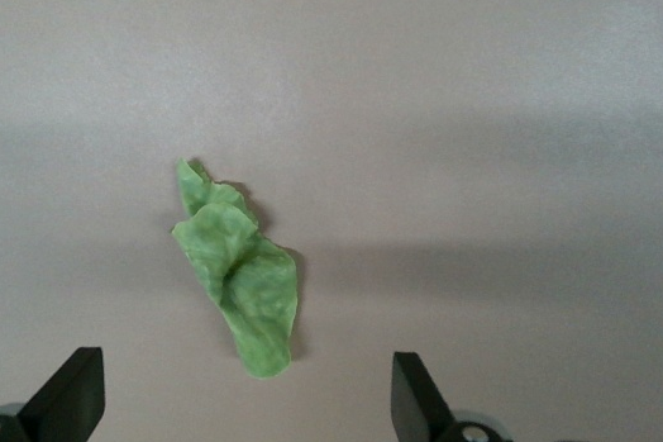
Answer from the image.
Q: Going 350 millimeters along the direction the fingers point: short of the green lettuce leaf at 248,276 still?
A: Nope
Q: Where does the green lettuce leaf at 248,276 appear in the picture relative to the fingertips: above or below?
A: Above
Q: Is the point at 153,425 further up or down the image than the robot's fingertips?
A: Down
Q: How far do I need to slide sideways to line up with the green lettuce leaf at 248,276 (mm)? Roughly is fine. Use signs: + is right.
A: -10
